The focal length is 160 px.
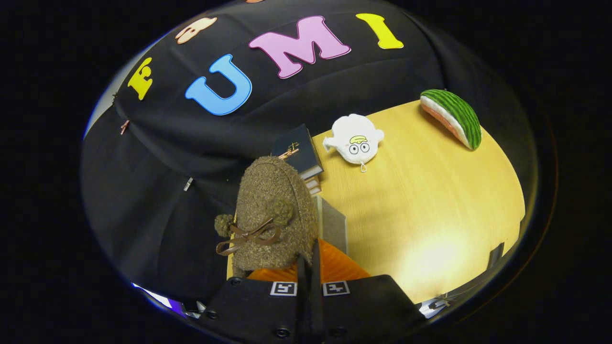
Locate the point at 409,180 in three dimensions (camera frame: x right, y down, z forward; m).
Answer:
(0.279, 0.008, 0.375)

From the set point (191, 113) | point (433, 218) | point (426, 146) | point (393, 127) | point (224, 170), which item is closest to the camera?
point (433, 218)

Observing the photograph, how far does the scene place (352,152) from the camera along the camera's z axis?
0.447m

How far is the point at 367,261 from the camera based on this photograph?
0.316 m

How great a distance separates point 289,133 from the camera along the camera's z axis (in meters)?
0.609

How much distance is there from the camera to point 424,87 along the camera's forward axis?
0.541 meters

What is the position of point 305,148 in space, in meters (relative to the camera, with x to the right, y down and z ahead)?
(-0.015, -0.108, 0.493)

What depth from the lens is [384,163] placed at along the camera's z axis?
45.3 cm

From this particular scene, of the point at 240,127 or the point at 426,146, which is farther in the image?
the point at 240,127

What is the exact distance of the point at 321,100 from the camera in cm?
64.4

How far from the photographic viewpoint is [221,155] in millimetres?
852

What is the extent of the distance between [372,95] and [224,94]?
71.7cm

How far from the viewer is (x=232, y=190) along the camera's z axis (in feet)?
3.411

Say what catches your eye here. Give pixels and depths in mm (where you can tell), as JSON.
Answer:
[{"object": "white plush", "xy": [354, 138], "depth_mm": 436}, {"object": "tabletop", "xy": [430, 210], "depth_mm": 299}, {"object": "watermelon slice toy", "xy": [454, 117]}, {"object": "box", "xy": [332, 222], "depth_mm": 296}]

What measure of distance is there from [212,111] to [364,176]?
78.8 centimetres

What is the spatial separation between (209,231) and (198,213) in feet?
0.528

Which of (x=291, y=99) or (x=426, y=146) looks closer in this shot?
(x=426, y=146)

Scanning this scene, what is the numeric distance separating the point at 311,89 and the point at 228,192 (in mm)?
936
